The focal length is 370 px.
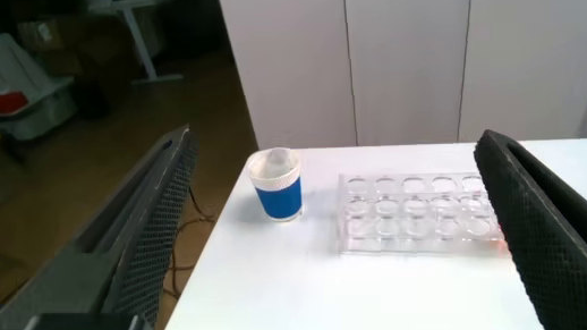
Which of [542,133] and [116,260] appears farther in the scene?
[542,133]

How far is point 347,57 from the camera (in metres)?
1.282

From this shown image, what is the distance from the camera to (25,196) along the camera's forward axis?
7.222 ft

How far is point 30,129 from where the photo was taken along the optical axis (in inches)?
112.45

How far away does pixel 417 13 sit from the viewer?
1.165 meters

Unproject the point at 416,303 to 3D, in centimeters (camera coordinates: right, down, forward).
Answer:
(14.0, 15.7, 41.6)

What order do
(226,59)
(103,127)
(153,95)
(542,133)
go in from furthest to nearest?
(226,59), (153,95), (103,127), (542,133)

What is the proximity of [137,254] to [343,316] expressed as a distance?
0.385 meters

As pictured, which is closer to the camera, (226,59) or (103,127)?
(103,127)

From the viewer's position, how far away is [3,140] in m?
2.774

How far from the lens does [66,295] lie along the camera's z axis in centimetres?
6.6

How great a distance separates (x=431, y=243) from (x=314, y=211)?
176 millimetres

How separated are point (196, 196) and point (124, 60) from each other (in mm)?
2096

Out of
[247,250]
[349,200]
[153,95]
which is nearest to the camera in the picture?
[349,200]

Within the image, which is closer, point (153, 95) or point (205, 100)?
point (205, 100)

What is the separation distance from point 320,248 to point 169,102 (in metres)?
2.664

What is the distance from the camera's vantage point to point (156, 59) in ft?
11.797

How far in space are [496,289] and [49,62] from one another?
365.8 cm

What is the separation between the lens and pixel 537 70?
3.426 ft

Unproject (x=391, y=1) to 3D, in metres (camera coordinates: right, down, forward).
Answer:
(0.317, -0.527, 1.154)

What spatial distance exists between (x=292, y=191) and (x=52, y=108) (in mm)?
3205

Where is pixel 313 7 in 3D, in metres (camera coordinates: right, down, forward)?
(0.065, -0.511, 1.168)

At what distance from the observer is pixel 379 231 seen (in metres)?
0.474
